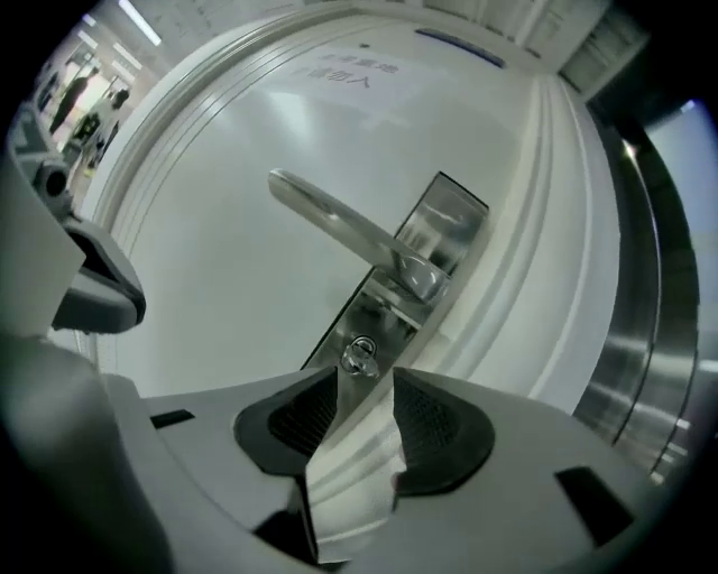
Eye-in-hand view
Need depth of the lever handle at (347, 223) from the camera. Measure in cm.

Depth: 9.6 centimetres.

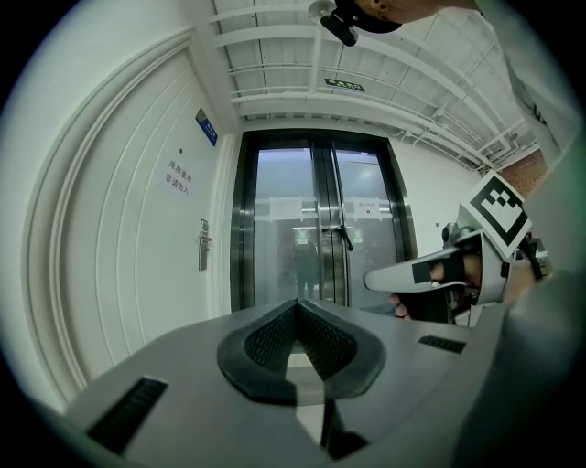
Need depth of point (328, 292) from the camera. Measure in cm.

Depth: 117.7 centimetres.

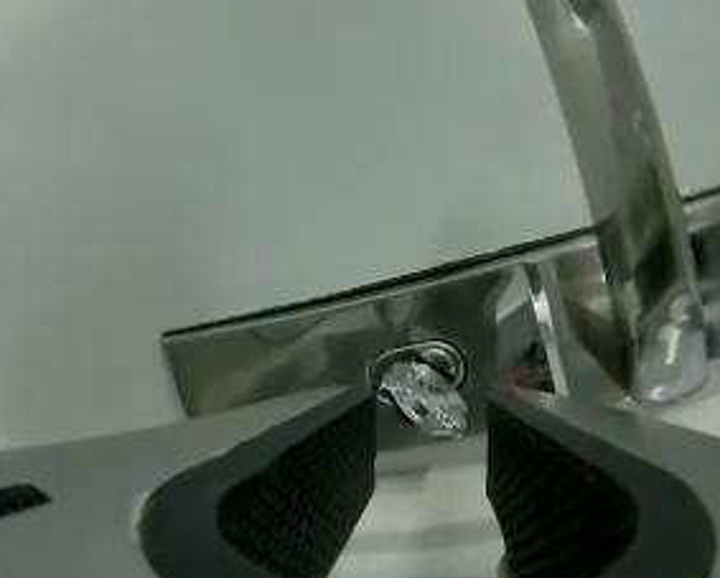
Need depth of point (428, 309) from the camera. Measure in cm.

Depth: 15.0 centimetres.

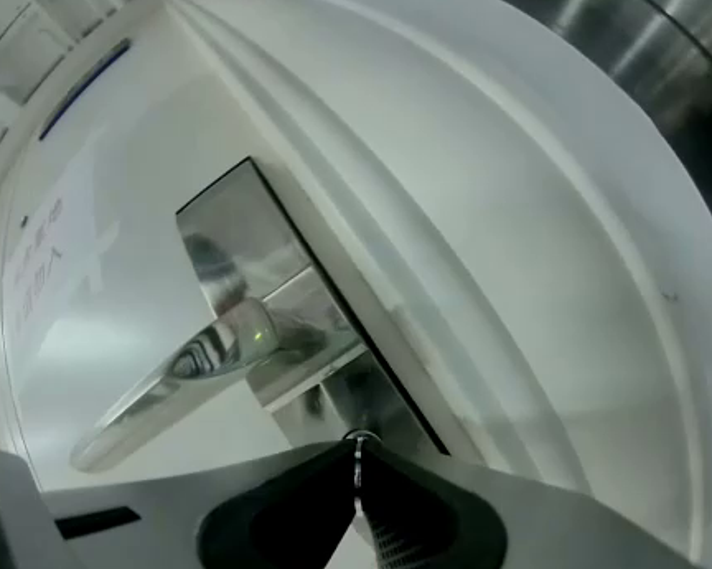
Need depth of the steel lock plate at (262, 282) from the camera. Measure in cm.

Depth: 13.8 centimetres.

